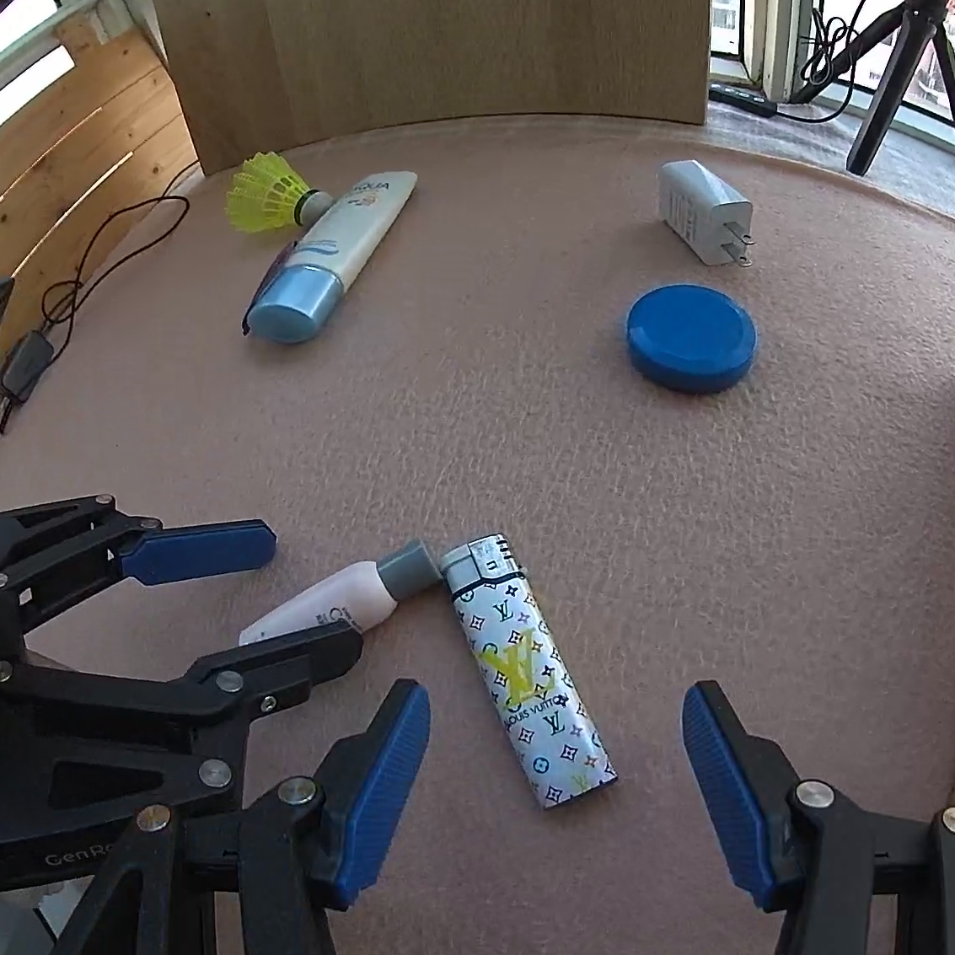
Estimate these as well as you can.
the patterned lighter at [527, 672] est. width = 0.9 inches
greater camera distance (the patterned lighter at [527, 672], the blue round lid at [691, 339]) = the blue round lid
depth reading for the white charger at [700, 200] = 7.0 inches
